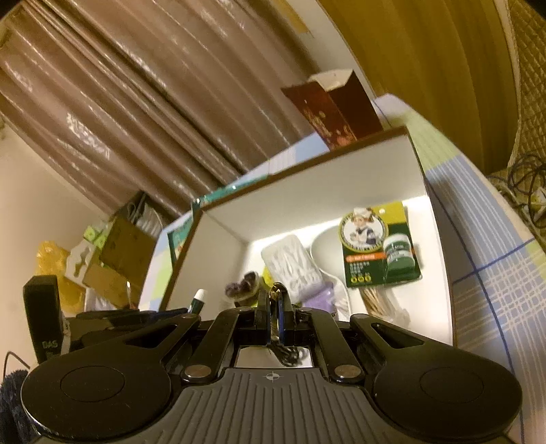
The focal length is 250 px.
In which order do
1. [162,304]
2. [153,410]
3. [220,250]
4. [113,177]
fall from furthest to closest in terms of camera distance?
[113,177]
[220,250]
[162,304]
[153,410]

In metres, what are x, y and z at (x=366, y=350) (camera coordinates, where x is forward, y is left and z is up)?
(0.068, -0.028, -0.035)

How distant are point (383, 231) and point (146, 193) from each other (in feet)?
5.389

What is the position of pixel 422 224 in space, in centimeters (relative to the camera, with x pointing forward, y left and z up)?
(27.9, -18.6, 1.5)

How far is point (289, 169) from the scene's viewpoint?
0.315m

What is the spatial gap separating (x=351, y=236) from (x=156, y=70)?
1358 millimetres

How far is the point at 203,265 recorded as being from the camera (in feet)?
1.309

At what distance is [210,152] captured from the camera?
1.385 meters

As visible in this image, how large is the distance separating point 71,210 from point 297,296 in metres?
2.011

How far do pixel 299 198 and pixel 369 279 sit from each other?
14.9cm

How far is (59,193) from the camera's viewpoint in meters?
1.444

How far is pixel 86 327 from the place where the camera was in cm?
20.0

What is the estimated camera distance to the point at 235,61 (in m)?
1.077

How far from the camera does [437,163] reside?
1.023 feet

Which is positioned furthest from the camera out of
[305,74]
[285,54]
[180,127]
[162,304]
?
[180,127]

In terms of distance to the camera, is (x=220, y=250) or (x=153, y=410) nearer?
(x=153, y=410)

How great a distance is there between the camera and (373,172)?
0.935 feet

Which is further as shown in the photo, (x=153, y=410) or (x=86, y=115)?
(x=86, y=115)

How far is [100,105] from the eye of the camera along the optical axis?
110.6 cm

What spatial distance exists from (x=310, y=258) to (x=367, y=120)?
0.246 meters

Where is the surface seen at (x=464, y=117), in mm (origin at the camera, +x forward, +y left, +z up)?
(505, -534, 330)

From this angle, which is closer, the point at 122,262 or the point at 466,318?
the point at 466,318

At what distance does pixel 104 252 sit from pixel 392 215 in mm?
1266
